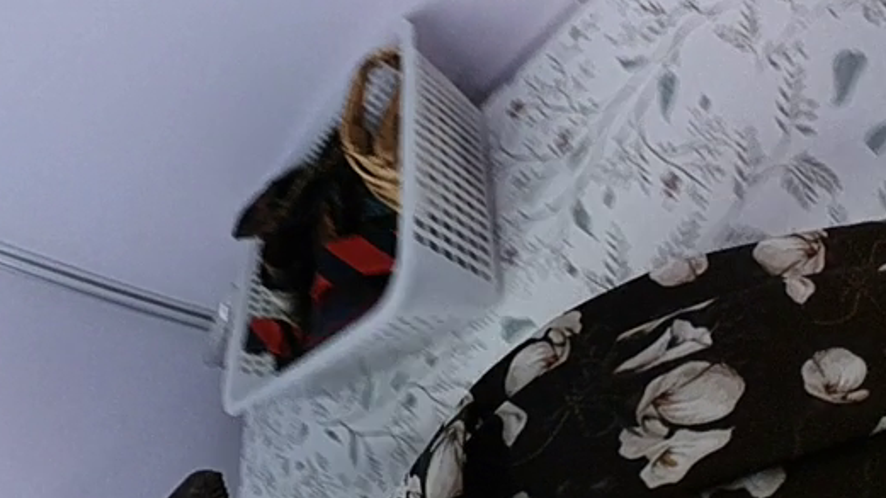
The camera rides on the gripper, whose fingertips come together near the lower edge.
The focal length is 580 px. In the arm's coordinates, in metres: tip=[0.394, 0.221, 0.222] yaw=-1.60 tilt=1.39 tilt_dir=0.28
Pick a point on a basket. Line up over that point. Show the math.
Basket: at (444, 281)
Where the gripper would land: (826, 491)
Offset right in the image: about -0.145 m
Offset up in the image: about 0.183 m
Image right, in the arm's axes = (cos(yaw), sin(yaw)) = (cos(-1.60), sin(-1.60)) = (-0.029, -1.000)
Image up, in the arm's axes = (-sin(yaw), cos(yaw)) = (1.000, -0.029)
Move = offset right * image right + offset up * image up = -0.145 * (-0.029, -1.000) + 0.183 * (1.000, -0.029) = (0.187, 0.140) m
Goal = tip + move = (0.394, 0.221) + (0.187, 0.140) = (0.581, 0.361) m
Length of the move = sqrt(0.187^2 + 0.140^2) = 0.234 m
Lined up already (within 0.02 m)? 0.234 >= 0.02, so no
